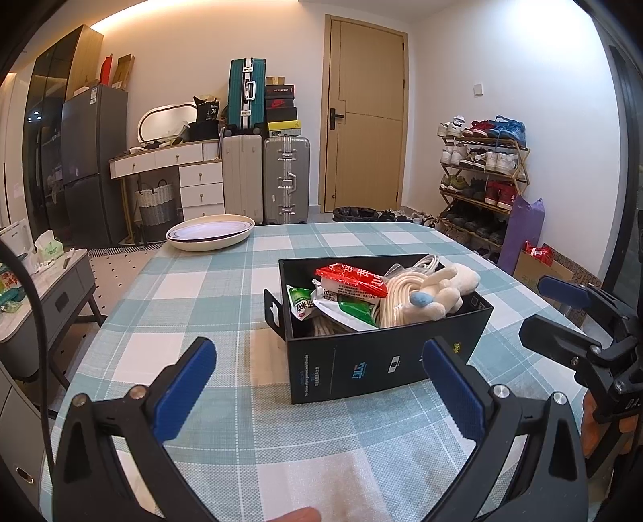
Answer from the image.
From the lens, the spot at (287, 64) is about 66.4 in away.
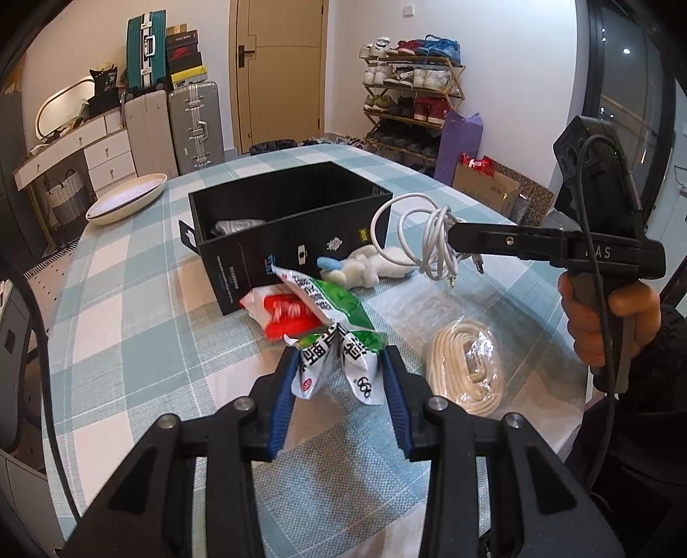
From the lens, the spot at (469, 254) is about 6.1 in away.
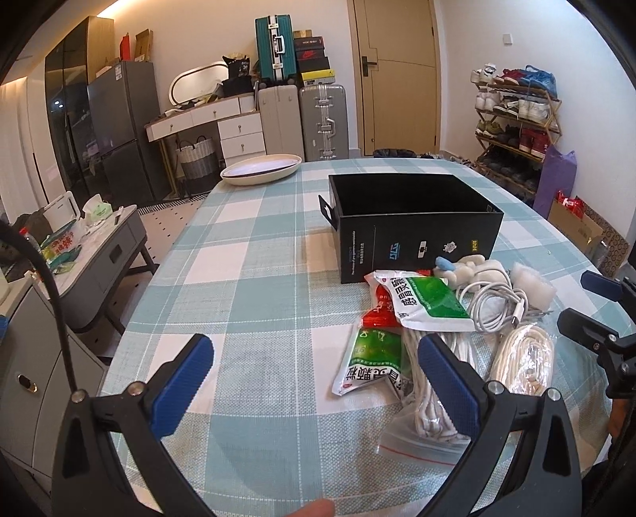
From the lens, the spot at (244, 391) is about 6.2 in away.
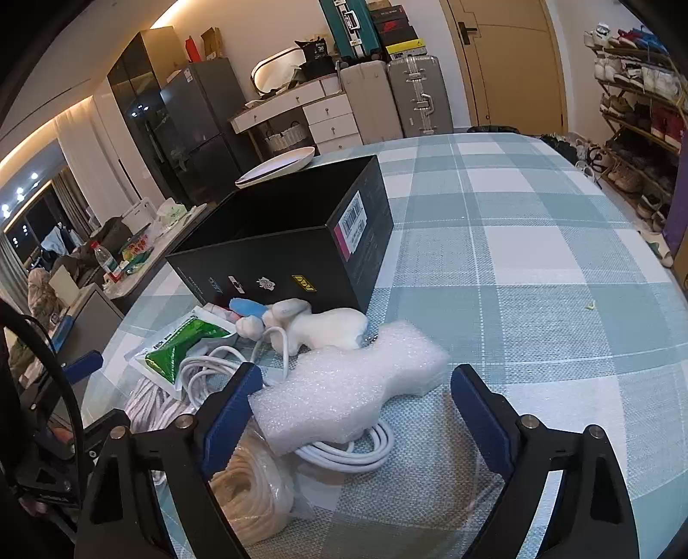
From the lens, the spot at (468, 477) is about 3.7 in away.
